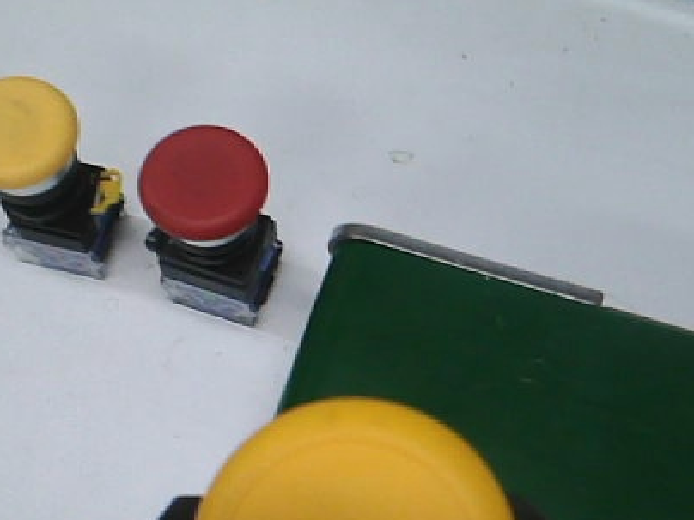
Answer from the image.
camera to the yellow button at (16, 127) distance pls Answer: Roughly 0.252 metres
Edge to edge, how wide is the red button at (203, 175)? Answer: Roughly 0.037 metres
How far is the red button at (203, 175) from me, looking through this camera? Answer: Roughly 0.248 metres
